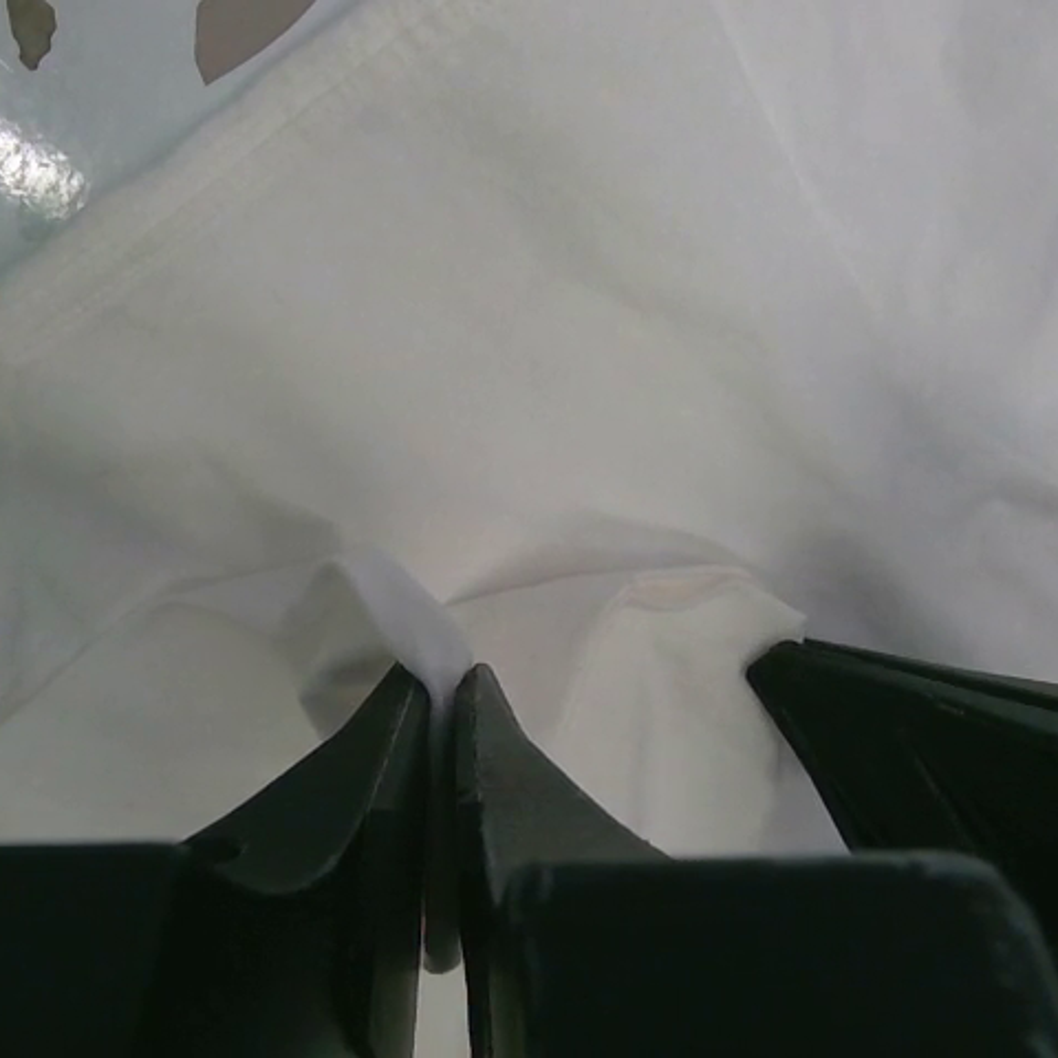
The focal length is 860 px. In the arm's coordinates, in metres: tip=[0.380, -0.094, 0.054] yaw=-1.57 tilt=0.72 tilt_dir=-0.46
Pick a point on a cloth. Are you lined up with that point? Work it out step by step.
Cloth: pixel (538, 318)
Where the gripper would land, going straight down: (421, 653)
Error right in the image ≈ 0.036 m
Error up in the image ≈ 0.062 m
Image right, in the arm's axes = (cos(yaw), sin(yaw)) = (cos(-1.57), sin(-1.57)) = (0.001, -1.000)
Image up, in the arm's axes = (-sin(yaw), cos(yaw)) = (1.000, 0.001)
Move = error right * image right + error up * image up = 0.036 * (0.001, -1.000) + 0.062 * (1.000, 0.001) = (0.062, -0.036) m
Target = tip + move = (0.380, -0.094) + (0.062, -0.036) = (0.442, -0.130) m
Distance to move = sqrt(0.062^2 + (-0.036)^2) = 0.072 m
Lined up (within 0.02 m)? 0.072 >= 0.02, so no
